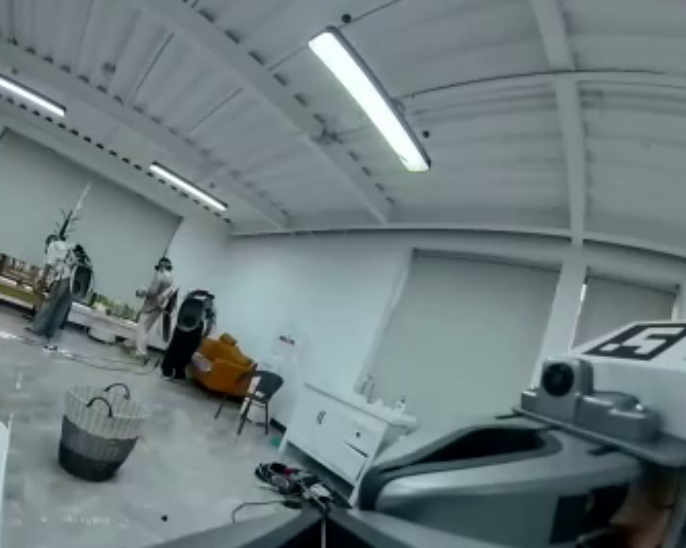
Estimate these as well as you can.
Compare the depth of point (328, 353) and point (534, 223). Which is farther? Point (328, 353)
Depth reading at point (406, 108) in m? 2.28 m
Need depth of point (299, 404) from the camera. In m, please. 2.72 m
